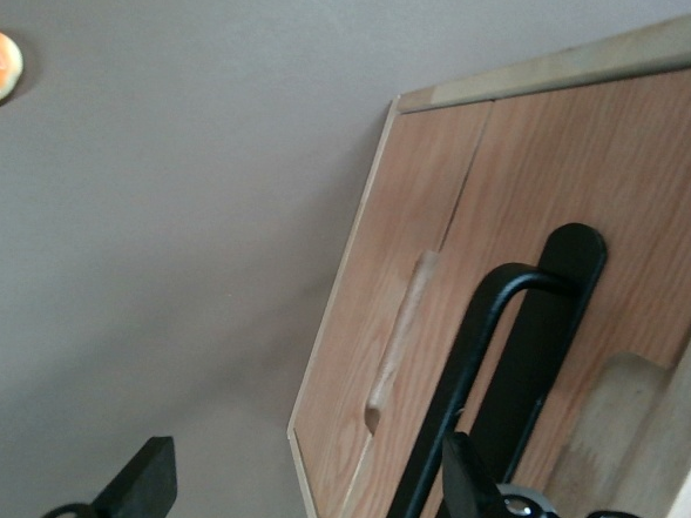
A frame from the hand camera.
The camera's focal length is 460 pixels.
* **distance camera to the thin black bar handle near <478, 340> (mm):** 154
* **the thin black bar handle near <478, 340> to the top drawer near <618, 173> dist (mm):** 77
* **range the spot at <32, 27> to the cut-out grip near <401, 340> (mm):** 316
* **the top drawer near <618, 173> depth value (mm):** 160
* **further back: the cut-out grip near <401, 340> or the spot at <151, 363>:** spot at <151, 363>
* **viewer distance to the spot at <32, 27> (mm):** 303
